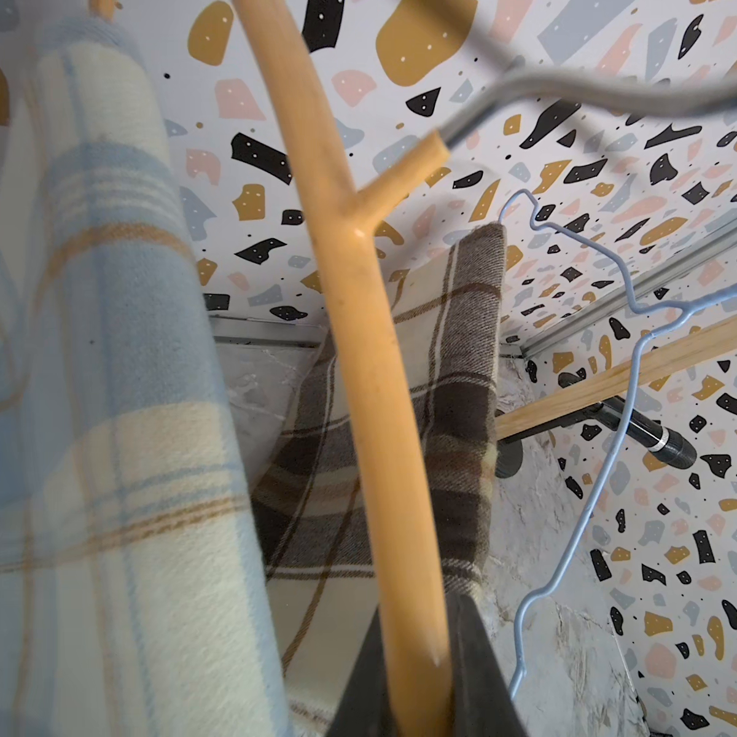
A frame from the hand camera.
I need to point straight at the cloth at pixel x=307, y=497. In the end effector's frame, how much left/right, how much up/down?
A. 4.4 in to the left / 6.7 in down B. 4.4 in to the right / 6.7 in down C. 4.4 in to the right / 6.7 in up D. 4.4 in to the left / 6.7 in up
A

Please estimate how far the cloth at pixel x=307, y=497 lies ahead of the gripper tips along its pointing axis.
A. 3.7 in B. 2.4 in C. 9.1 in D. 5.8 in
C

